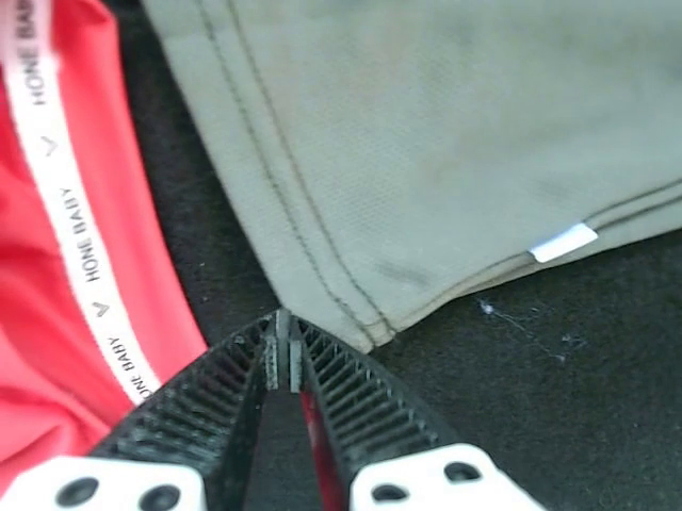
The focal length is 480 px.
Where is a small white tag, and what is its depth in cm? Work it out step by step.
Pixel: (573, 238)
Edge pixels: (535, 257), (591, 229)
Size in the image = sqrt((591 - 535)**2 + (257 - 229)**2) = 63 px
True size ~ 1.8 cm
Depth = focal length * true size / size in the image = 480 * 1.8 / 63 = 13.7 cm
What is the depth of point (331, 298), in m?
0.141
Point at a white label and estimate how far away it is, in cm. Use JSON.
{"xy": [86, 256], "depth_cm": 13.5}
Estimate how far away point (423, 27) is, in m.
0.126
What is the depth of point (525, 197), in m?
0.142
